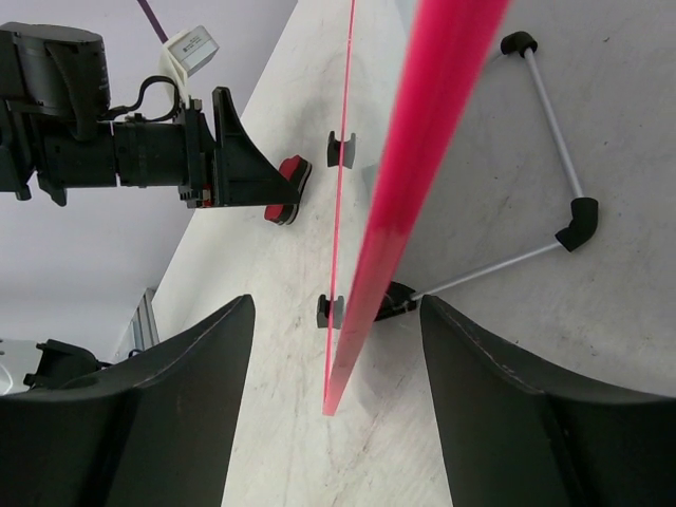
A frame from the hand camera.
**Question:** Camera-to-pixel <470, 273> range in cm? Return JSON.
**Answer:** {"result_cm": 22.9}

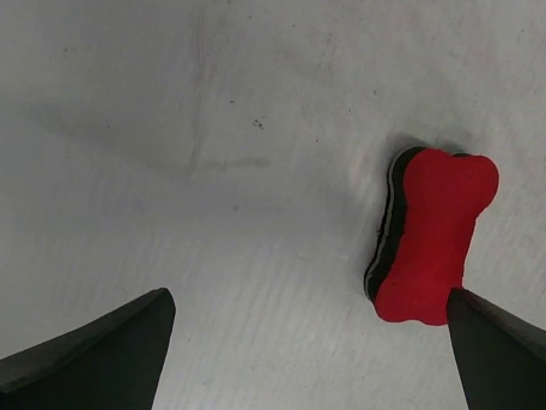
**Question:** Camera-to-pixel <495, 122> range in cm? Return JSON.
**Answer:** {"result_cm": 18.7}

